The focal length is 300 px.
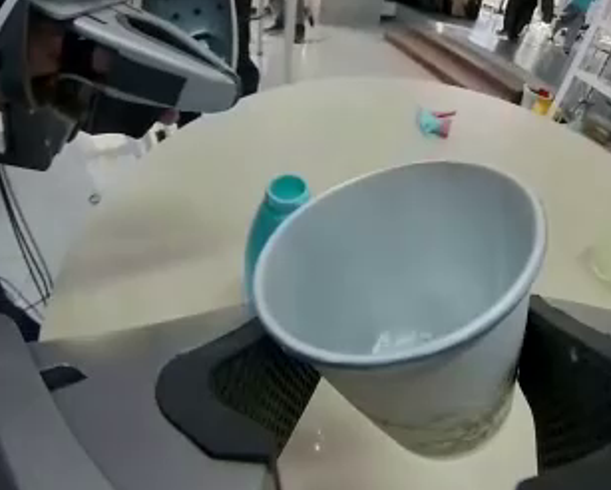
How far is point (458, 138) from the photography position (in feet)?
1.486

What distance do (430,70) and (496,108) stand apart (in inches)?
93.97

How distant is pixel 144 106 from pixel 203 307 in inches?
6.83

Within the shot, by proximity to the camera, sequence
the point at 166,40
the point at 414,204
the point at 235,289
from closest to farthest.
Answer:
1. the point at 414,204
2. the point at 166,40
3. the point at 235,289

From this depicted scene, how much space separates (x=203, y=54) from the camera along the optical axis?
0.182 metres

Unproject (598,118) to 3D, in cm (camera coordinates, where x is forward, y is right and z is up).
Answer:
(134.1, 208.3, 81.4)

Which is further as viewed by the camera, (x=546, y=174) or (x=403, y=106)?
(x=403, y=106)

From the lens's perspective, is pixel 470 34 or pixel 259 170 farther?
pixel 470 34

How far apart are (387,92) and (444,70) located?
7.672 feet

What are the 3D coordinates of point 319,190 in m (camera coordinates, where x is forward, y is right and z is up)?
(0.377, 0.016, 0.067)

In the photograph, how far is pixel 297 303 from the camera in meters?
0.094

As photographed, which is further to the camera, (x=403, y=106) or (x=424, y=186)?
(x=403, y=106)

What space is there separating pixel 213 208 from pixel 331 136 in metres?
0.206

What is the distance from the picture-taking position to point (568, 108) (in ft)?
4.609

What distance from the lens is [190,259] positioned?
320 millimetres

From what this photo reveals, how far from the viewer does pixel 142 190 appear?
0.372m

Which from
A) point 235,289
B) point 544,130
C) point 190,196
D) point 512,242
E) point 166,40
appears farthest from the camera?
point 544,130

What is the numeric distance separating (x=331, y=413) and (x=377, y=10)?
4302 mm

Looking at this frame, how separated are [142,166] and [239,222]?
0.169 meters

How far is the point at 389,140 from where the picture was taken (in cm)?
44.4

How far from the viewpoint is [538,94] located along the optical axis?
1734 mm

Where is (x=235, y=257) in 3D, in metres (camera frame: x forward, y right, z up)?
(0.322, -0.069, -0.014)

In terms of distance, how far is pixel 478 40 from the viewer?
259.6 centimetres
